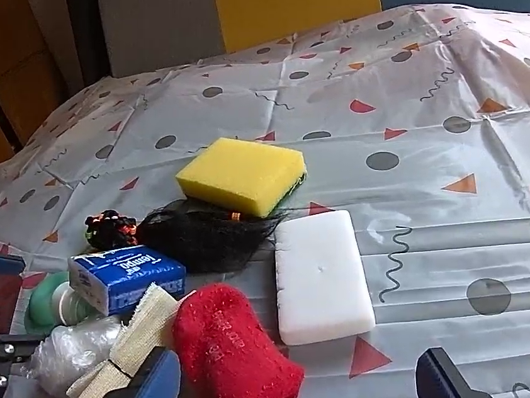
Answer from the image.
the red fuzzy cloth at [235, 366] / the yellow sponge at [242, 176] distance (inches):
7
the white sponge block at [318, 266] grasp width (inches):
2
range to the red fuzzy cloth at [235, 366] (inches):
8
est. distance the white sponge block at [318, 266] to the blue tissue pack at [112, 281] (inches):
5
range to the yellow sponge at [242, 176] (inches):
13
